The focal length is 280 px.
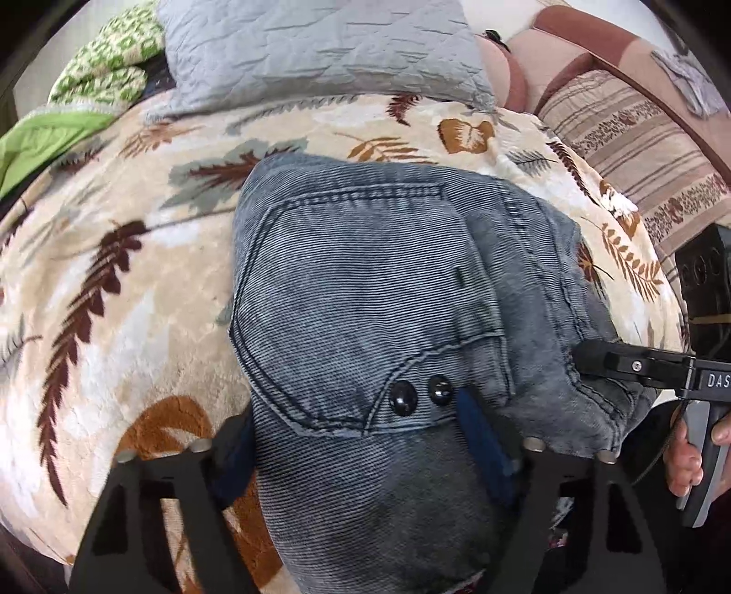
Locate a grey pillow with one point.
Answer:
[319, 46]

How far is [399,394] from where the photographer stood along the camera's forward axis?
0.106 m

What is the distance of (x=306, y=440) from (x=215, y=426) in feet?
0.188

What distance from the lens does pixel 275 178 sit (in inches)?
5.41

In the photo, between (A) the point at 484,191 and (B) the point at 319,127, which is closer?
(A) the point at 484,191

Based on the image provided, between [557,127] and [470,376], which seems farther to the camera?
[557,127]

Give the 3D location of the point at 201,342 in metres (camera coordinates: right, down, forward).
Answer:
(-0.091, 0.016, 0.137)

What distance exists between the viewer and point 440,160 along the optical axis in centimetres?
28.6

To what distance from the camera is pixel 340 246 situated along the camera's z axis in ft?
0.405

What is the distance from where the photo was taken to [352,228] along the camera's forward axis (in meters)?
0.128

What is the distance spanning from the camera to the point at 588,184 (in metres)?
0.368

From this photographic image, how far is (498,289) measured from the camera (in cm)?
12.7

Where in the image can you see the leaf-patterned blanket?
(114,320)

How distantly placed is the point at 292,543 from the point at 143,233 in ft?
0.765

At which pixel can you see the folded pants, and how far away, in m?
(365, 297), 0.118 m

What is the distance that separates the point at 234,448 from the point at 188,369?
77 mm

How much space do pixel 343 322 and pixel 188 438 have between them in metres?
0.100

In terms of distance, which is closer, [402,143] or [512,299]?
[512,299]

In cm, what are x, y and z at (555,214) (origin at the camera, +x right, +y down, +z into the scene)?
(14.7, -7.6, 16.8)

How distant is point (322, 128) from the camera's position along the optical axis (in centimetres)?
28.8
